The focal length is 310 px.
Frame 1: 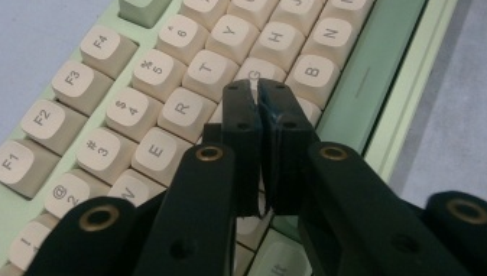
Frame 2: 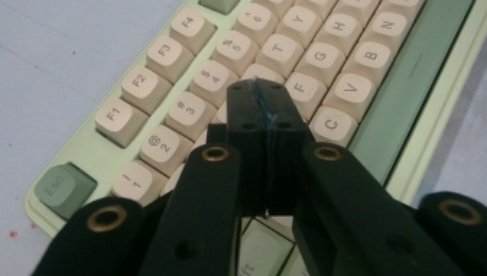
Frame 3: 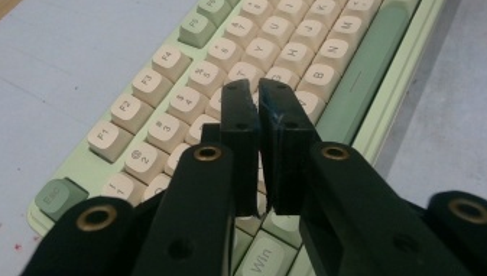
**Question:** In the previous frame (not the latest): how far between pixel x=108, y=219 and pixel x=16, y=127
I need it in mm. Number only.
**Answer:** 177

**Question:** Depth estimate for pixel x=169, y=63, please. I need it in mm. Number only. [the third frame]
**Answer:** 178

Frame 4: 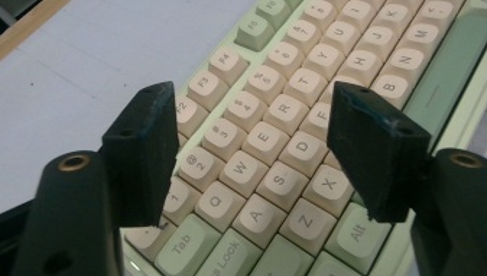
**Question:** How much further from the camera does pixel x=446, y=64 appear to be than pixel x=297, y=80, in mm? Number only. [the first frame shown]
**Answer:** 25

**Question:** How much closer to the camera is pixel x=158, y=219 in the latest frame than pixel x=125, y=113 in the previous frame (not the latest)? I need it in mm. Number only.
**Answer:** 81

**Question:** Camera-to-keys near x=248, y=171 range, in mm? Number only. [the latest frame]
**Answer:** 145

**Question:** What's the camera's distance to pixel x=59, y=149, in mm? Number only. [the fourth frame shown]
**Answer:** 228

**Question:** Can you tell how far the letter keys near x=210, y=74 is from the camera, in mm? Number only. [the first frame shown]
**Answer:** 121

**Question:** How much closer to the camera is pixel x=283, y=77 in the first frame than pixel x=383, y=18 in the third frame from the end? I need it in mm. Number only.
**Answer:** 21

